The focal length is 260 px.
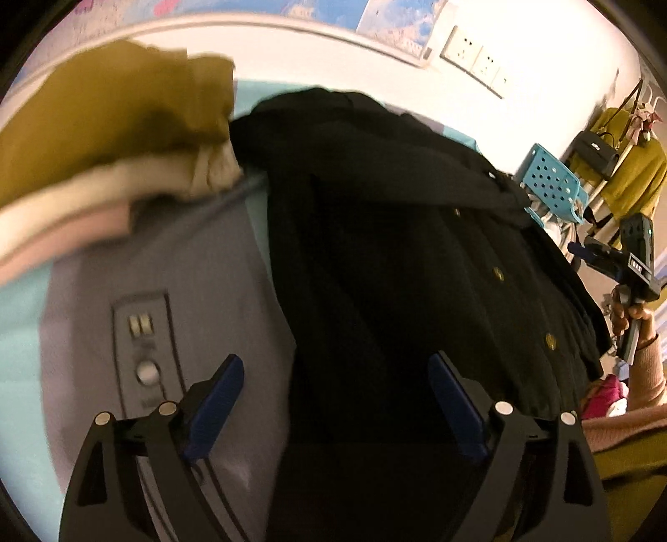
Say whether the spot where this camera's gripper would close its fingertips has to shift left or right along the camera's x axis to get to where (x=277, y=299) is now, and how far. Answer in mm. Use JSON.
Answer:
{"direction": "left", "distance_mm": 33}

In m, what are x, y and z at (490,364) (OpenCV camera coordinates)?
(0.091, 0.049, 0.127)

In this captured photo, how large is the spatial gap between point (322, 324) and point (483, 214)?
23.8 centimetres

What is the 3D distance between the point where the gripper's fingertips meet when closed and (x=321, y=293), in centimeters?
3.1

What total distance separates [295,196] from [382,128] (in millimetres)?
131

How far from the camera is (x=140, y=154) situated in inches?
3.87

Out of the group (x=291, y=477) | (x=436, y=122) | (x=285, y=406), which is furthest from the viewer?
(x=436, y=122)

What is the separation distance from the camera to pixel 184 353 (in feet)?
0.368

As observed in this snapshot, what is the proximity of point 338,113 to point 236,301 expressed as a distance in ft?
0.617

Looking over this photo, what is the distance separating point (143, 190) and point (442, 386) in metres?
0.193

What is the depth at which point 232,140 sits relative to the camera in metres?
0.193

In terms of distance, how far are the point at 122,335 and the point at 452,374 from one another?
166mm

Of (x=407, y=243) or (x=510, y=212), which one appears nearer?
(x=407, y=243)

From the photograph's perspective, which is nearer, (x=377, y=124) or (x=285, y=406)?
(x=285, y=406)

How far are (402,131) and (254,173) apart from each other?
0.156 meters

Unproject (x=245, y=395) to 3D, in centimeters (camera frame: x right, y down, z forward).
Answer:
(-4.5, 5.6, 11.2)

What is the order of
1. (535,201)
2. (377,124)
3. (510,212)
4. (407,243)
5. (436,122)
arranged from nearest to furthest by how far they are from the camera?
(407,243) < (377,124) < (510,212) < (436,122) < (535,201)

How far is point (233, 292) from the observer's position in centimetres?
13.9

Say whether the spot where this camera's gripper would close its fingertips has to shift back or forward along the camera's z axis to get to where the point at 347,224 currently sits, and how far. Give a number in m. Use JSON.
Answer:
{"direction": "forward", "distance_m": 0.034}

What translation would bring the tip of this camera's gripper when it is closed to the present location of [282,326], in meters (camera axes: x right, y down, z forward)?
(-0.030, -0.011, 0.007)

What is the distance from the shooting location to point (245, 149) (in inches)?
7.47

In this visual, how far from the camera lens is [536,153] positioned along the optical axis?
1.994 feet

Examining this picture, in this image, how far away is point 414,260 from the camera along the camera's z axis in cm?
15.6

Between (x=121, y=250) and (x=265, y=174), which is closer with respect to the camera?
(x=121, y=250)

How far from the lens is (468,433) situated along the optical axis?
0.066 meters

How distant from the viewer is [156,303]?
0.391ft

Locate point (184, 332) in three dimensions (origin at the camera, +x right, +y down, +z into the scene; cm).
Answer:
(-8.1, 2.7, 11.7)
